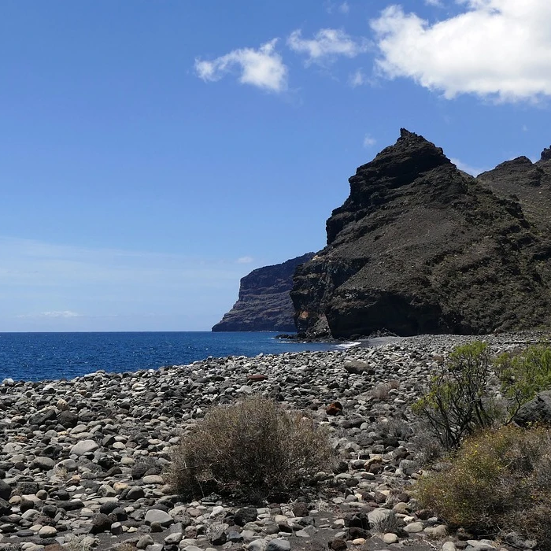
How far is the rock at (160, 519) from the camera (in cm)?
674.2
